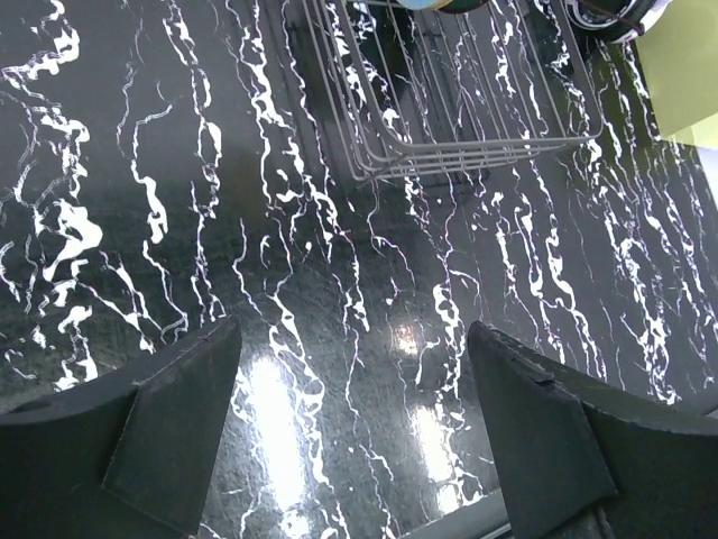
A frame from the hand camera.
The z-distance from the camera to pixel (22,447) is 0.052 metres.
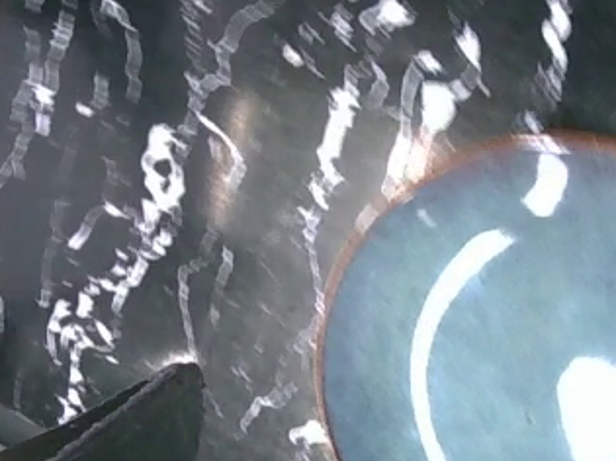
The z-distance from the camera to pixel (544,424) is 0.325 metres.
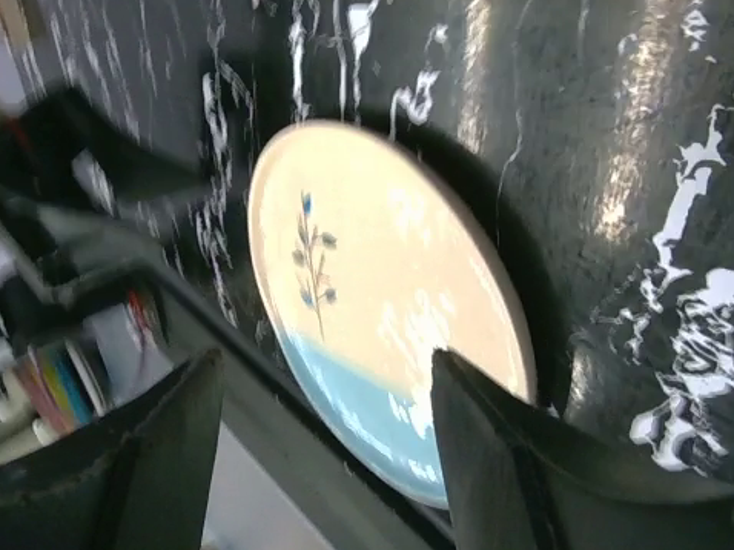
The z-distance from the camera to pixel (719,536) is 0.045 metres.
